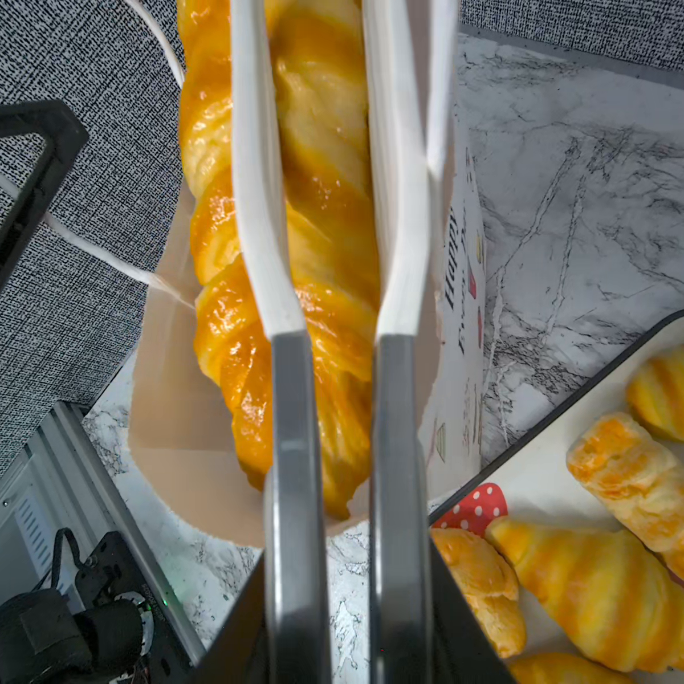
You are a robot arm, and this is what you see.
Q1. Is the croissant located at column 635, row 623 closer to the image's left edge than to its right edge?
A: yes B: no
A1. B

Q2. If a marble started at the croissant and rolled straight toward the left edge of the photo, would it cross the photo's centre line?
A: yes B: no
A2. A

